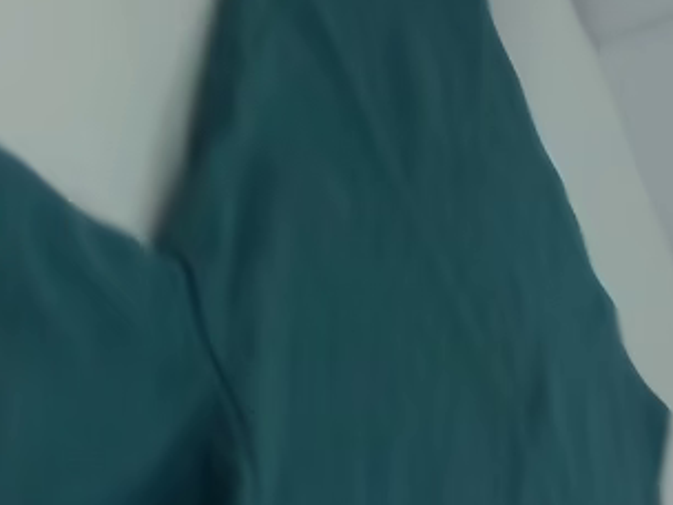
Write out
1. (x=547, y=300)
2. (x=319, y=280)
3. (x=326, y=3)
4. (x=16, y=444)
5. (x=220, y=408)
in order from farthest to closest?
(x=547, y=300)
(x=326, y=3)
(x=319, y=280)
(x=220, y=408)
(x=16, y=444)

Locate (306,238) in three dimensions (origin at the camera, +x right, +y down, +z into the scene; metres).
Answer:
(-0.009, -0.005, 0.426)

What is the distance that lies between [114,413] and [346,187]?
203mm

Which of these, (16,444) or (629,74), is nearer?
(16,444)

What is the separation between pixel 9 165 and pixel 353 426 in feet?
0.582

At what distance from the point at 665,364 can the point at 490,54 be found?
39.5cm

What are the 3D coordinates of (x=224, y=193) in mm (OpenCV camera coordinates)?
(-31, -16, 373)

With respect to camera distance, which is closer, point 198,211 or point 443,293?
point 198,211

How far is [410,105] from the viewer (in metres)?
0.576

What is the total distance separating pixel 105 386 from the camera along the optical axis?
11.34 inches

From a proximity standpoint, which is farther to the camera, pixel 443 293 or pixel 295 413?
pixel 443 293

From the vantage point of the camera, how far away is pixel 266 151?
41.3 centimetres

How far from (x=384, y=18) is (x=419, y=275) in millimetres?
113

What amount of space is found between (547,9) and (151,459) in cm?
73.0

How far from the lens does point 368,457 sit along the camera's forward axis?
426 mm

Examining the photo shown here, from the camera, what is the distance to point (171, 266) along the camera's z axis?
327 mm

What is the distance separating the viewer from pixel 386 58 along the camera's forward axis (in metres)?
0.557

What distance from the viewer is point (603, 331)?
0.839m

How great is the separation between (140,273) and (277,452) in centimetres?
7.5

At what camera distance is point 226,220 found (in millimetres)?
367

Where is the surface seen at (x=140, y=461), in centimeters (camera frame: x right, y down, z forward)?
(-4.3, 4.6, 29.3)

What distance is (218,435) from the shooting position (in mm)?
328

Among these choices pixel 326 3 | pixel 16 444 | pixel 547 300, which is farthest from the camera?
pixel 547 300
